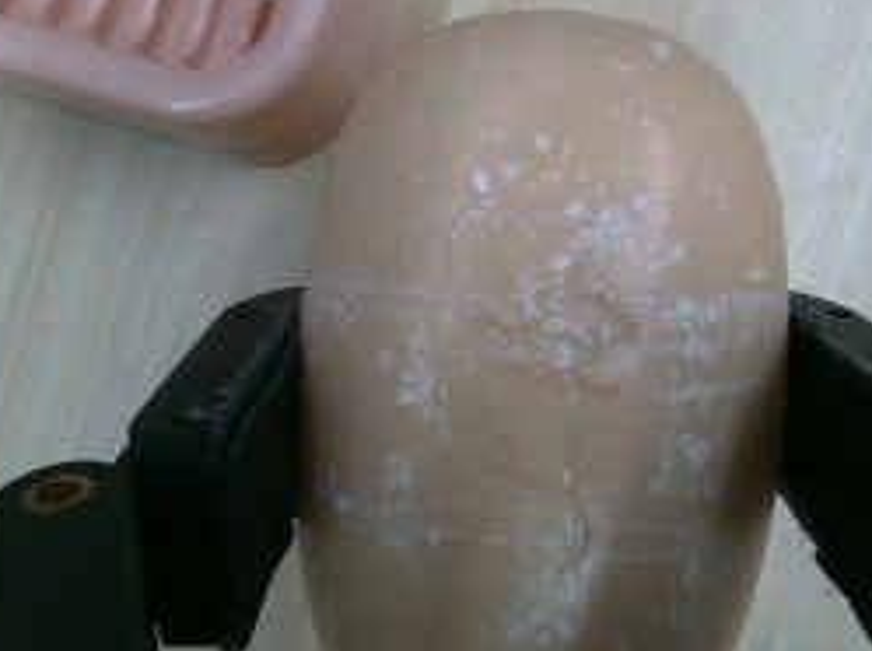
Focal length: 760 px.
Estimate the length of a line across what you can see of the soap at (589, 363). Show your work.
True span ≈ 5.1 cm
Edges: (302, 359), (781, 367)
Apparent span = √((781 - 302)² + (367 - 359)²) = 479 px
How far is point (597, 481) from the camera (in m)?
0.073
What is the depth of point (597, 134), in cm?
7.3
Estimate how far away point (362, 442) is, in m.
0.076
